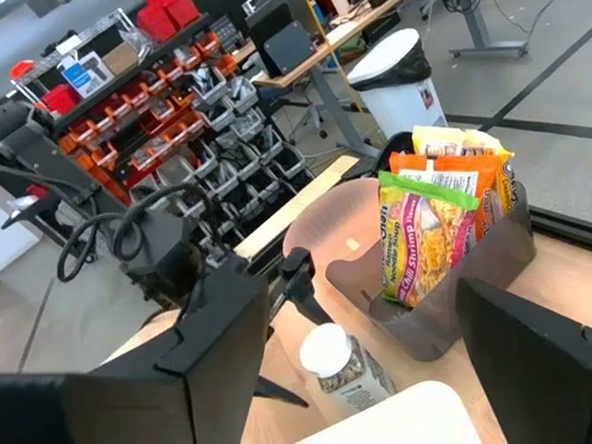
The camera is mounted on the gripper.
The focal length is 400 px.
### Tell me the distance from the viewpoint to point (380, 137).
269.6 cm

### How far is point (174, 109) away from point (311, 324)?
181.3 cm

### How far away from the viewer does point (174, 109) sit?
206.6 cm

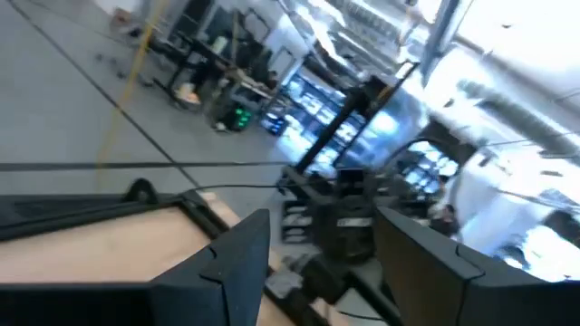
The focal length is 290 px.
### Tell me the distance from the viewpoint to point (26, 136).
187.6 cm

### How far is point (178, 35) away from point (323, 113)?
271.1 cm

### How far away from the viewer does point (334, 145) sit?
118.1 cm

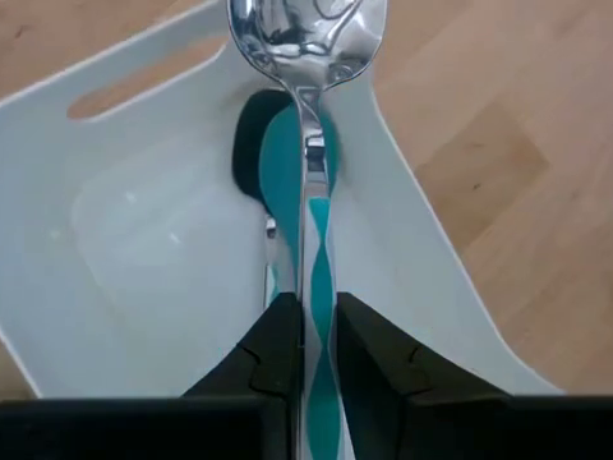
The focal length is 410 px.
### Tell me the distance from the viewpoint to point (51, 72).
17.7 cm

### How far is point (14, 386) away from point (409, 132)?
22.0 cm

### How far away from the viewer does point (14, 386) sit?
16.8 cm

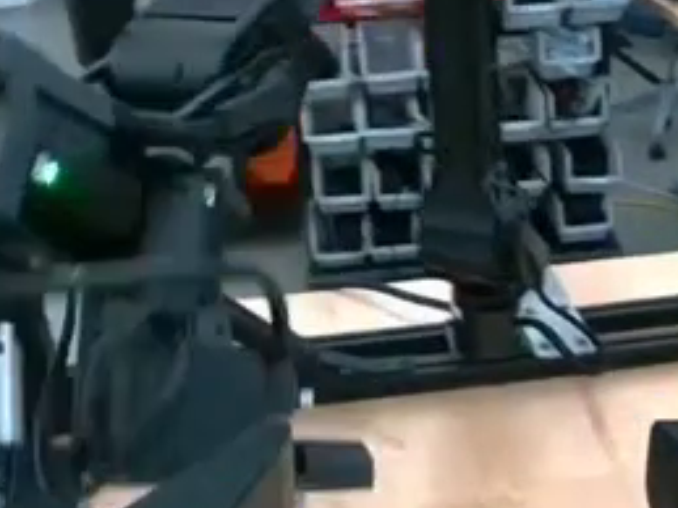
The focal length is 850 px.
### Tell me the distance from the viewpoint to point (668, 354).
67.9 cm

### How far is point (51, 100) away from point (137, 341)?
8.9 cm

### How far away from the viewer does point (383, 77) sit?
219.6 cm

